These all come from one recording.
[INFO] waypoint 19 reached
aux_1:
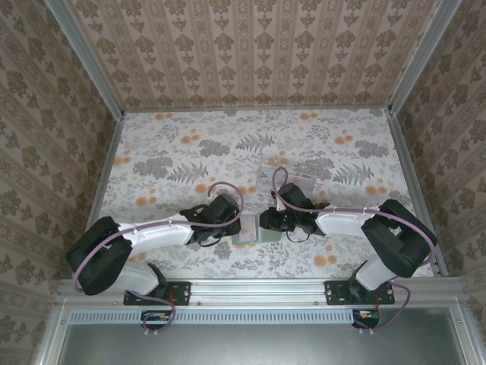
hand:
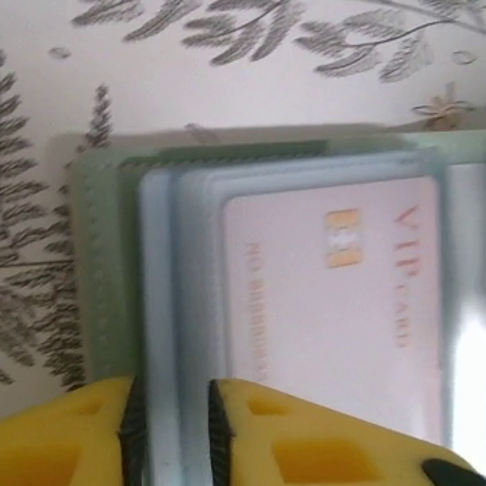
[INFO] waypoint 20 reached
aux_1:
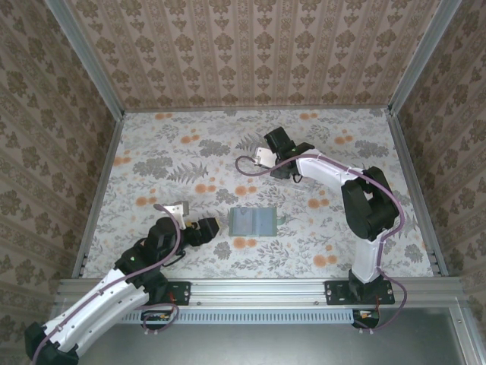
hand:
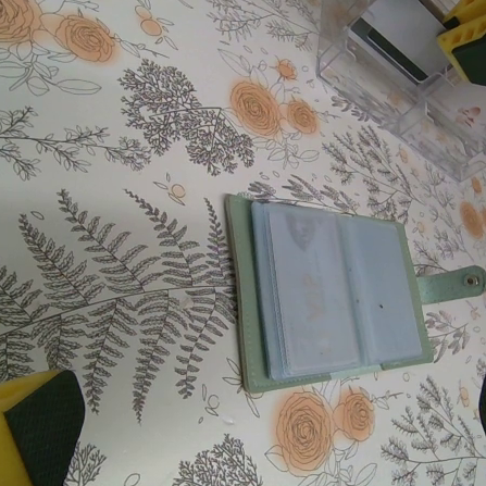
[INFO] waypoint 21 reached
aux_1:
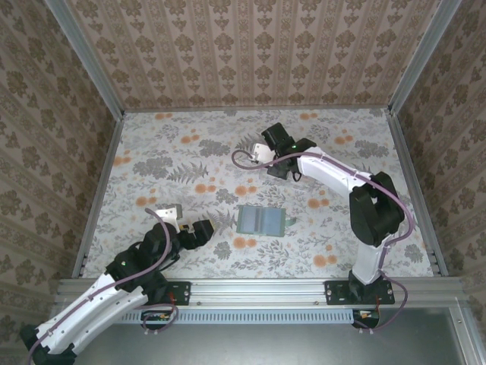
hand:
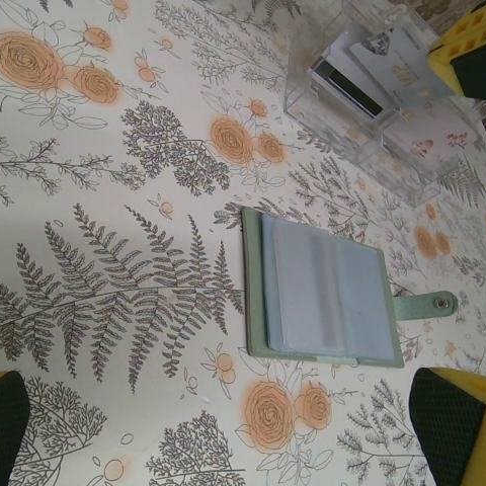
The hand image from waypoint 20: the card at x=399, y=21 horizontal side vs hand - right
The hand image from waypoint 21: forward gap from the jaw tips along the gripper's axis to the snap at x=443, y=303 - 0.208m
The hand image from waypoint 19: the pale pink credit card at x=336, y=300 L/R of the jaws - right
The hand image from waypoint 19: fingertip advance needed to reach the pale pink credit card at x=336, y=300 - 0.024m
